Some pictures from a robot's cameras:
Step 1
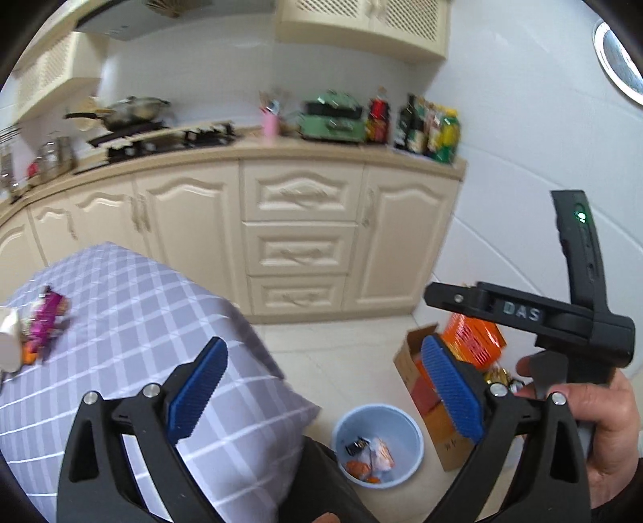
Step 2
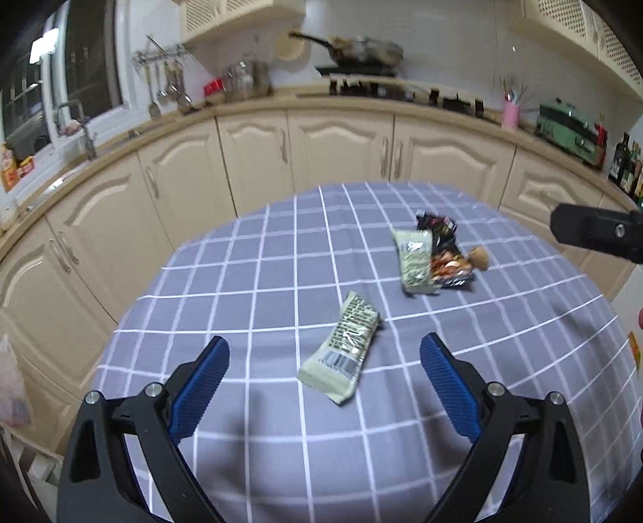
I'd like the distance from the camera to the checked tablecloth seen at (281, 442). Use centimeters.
11.3 cm

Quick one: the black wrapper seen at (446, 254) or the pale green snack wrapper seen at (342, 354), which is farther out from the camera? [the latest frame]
the black wrapper

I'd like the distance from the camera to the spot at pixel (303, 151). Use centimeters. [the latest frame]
87.4 cm

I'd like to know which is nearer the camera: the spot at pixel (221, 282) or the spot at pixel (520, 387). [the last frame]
the spot at pixel (520, 387)

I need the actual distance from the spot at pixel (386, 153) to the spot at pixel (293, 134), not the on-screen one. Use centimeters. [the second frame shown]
36.4 cm

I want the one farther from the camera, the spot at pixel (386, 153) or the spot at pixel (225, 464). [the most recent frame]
the spot at pixel (386, 153)

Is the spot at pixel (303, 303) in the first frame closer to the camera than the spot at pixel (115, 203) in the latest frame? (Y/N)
N

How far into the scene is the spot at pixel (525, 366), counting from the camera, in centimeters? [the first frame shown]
53.4 cm

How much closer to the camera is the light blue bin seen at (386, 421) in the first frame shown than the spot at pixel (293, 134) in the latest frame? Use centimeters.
23.8 cm

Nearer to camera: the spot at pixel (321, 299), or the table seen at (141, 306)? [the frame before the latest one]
the table seen at (141, 306)

